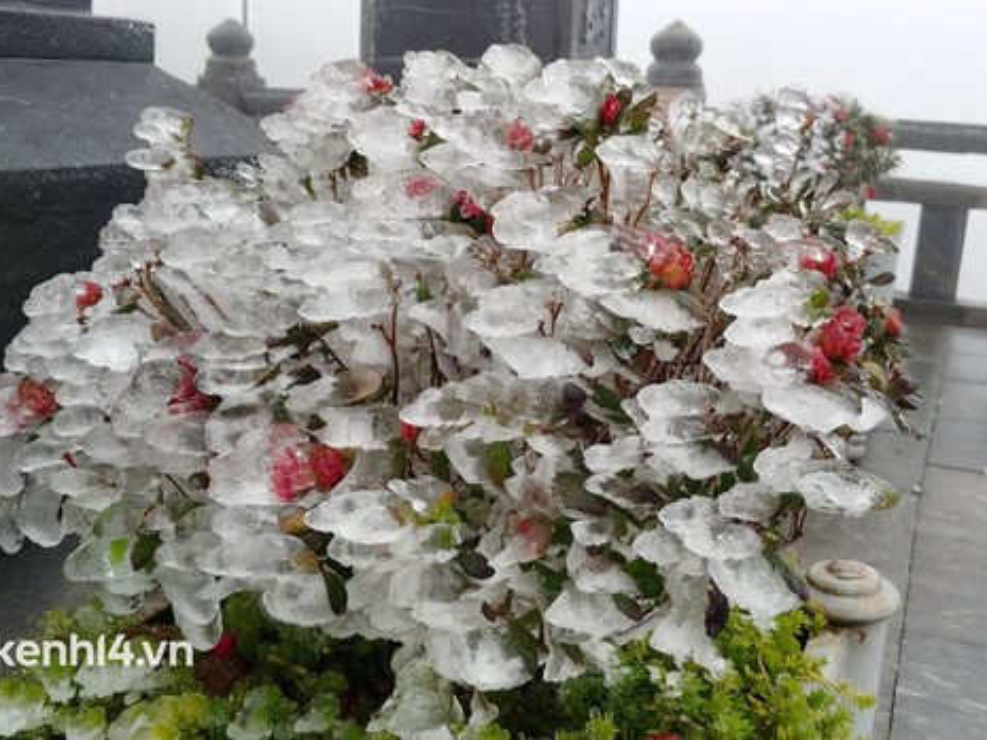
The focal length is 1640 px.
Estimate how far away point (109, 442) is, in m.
0.974
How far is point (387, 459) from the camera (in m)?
0.903
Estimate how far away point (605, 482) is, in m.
0.888
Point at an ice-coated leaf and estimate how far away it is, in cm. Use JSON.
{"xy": [538, 357], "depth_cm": 85.8}
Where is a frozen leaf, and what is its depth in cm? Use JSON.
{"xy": [845, 490], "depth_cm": 83.9}
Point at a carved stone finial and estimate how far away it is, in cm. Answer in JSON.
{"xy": [232, 66], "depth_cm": 454.6}
